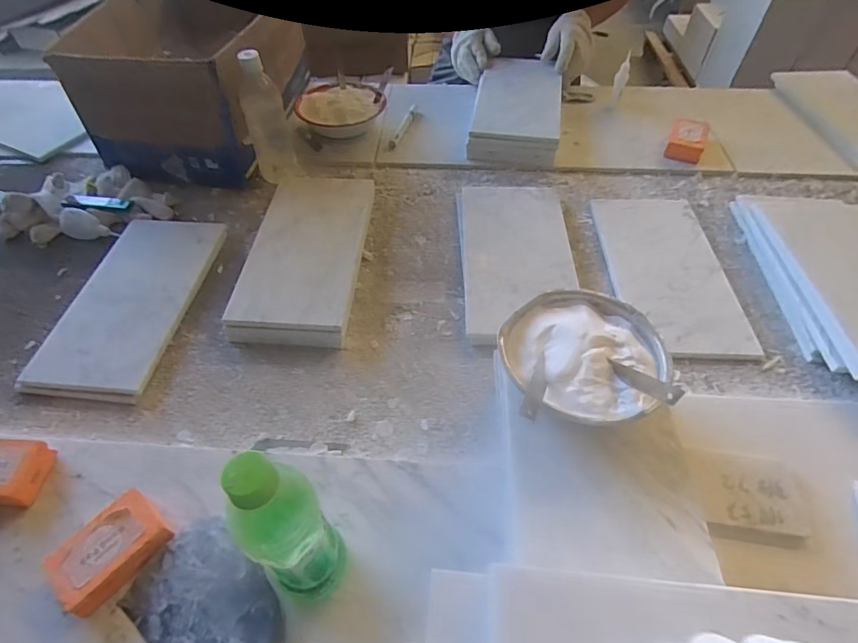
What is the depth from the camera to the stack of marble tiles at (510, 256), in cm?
69.7
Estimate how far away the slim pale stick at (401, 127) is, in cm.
92.4
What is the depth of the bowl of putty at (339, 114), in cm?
92.5
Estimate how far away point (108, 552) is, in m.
0.424
